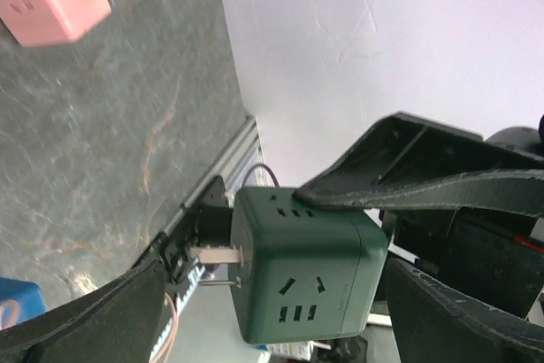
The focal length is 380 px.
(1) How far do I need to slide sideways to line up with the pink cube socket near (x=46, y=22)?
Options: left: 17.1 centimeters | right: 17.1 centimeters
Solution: left: 17.1 centimeters
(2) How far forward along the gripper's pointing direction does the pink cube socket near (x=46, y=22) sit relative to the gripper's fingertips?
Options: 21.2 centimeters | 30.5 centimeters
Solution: 21.2 centimeters
